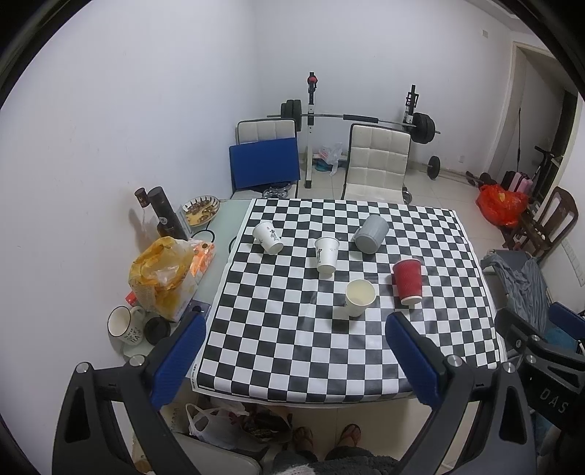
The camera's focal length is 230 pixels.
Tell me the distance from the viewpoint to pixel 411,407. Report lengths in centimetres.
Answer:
85.2 centimeters.
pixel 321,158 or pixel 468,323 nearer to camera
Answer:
Pixel 468,323.
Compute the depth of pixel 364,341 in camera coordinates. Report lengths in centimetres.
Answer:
49.0 centimeters.
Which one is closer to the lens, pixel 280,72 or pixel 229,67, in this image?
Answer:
Pixel 229,67.
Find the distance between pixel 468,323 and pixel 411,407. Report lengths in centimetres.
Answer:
73.9 centimeters.
